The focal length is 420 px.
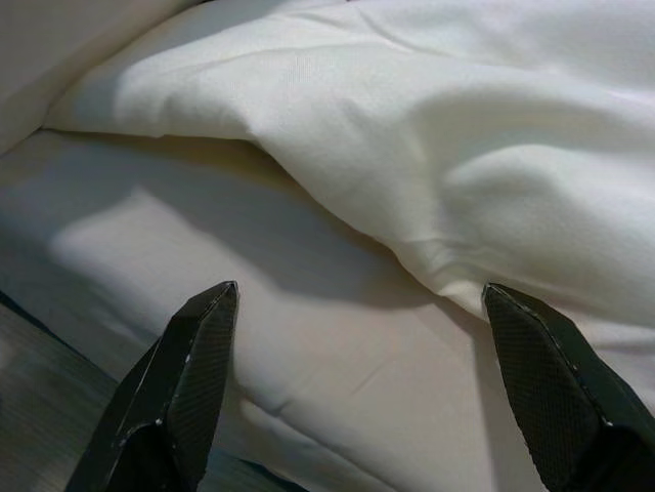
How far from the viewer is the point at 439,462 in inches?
4.18

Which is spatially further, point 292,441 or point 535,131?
point 292,441

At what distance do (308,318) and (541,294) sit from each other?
0.060 meters

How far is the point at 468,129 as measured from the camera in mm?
91

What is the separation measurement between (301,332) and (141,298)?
5.6cm

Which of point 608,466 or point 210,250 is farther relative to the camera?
point 210,250

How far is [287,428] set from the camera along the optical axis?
12.1 centimetres

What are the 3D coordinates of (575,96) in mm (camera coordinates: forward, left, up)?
(87, -51, 32)

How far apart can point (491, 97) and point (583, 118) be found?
0.020 m

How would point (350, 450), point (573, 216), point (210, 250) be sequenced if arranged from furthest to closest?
1. point (210, 250)
2. point (350, 450)
3. point (573, 216)

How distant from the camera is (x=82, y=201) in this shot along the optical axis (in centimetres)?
15.7

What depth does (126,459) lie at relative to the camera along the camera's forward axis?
0.209 feet

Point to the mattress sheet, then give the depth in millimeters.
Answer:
(308, 350), 118 millimeters

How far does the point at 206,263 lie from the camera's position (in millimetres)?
136

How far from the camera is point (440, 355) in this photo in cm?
10.6

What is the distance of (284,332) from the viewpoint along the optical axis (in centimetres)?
11.9

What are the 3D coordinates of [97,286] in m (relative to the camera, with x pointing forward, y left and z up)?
(0.148, 0.081, -0.012)
